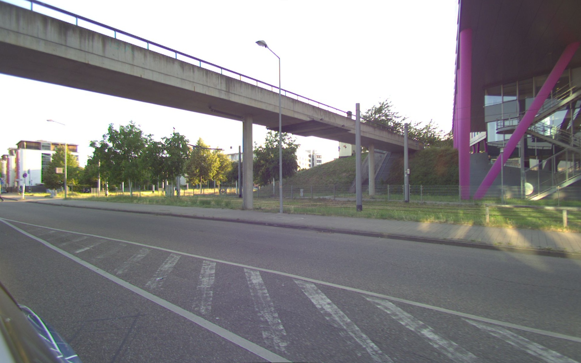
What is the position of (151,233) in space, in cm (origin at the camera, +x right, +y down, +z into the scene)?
(-437, 167, 980)

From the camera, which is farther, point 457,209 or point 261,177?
point 261,177

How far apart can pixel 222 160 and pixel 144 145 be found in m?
32.7

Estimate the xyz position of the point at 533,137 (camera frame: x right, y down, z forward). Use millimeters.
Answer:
(24070, -4079, 29340)

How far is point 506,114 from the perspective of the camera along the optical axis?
31.1m

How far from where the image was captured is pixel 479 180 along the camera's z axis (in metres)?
31.6

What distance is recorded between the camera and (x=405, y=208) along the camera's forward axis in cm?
2131

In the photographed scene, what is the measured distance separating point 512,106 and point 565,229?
88.6 ft

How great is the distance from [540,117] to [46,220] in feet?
111

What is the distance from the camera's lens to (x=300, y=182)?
151 feet

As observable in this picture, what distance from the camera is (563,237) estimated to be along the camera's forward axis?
859cm

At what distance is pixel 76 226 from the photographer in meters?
11.6

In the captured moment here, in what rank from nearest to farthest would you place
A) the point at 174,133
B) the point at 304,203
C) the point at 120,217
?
the point at 120,217
the point at 174,133
the point at 304,203

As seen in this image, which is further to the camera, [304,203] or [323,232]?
[304,203]

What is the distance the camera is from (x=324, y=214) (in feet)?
48.3

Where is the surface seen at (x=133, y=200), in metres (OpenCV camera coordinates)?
(-15.66, 1.97, 30.99)

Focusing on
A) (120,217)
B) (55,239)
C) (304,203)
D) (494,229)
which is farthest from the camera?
(304,203)

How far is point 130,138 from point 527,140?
3937 cm

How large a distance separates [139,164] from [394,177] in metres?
27.9

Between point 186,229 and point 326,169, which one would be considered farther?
point 326,169

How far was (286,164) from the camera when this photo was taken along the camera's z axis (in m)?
34.8

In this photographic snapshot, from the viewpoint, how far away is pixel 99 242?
816cm

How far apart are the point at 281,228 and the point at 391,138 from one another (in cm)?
2543
